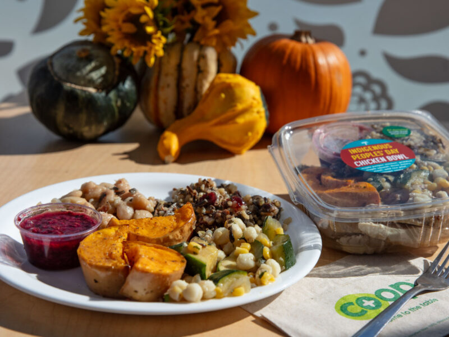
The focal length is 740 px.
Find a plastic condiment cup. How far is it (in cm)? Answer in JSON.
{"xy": [53, 242], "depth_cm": 61.1}
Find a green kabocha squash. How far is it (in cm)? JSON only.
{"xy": [83, 91], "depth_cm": 84.8}
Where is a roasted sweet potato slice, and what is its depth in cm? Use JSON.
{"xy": [163, 227], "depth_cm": 63.4}
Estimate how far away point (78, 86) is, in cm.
84.8
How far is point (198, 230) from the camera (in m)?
0.659
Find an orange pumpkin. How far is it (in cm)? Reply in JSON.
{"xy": [298, 77], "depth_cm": 89.7}
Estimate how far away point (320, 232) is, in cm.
66.6
